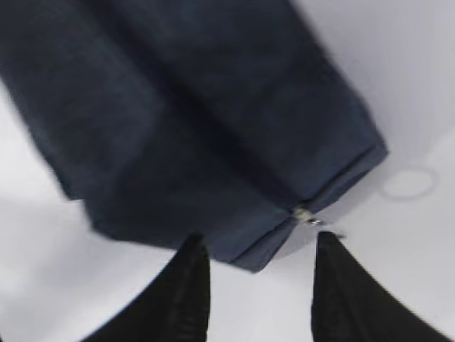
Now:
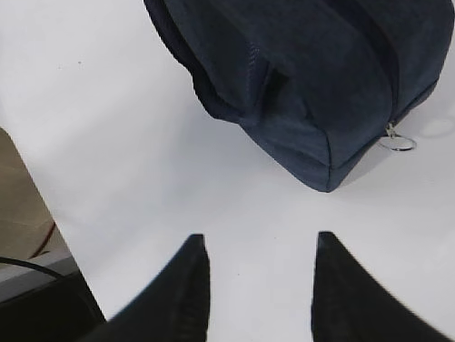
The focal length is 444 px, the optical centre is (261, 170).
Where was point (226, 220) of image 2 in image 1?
hidden
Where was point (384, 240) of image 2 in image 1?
hidden
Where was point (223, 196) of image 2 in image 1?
[156, 269]
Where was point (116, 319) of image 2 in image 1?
on the gripper
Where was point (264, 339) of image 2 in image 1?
out of view
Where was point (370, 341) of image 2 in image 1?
on the gripper
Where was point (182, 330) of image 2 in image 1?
on the gripper
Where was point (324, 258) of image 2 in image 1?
on the gripper
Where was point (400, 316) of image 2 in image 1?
on the gripper
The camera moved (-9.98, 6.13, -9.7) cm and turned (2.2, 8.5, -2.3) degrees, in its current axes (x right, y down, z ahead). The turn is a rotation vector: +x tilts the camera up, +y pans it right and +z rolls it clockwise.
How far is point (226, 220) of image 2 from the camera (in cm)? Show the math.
Same point in image 1: hidden, so can't triangulate
Estimated depth ≈ 42.2 cm
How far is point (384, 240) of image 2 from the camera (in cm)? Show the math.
Same point in image 1: hidden, so can't triangulate
Estimated depth ≈ 39.4 cm
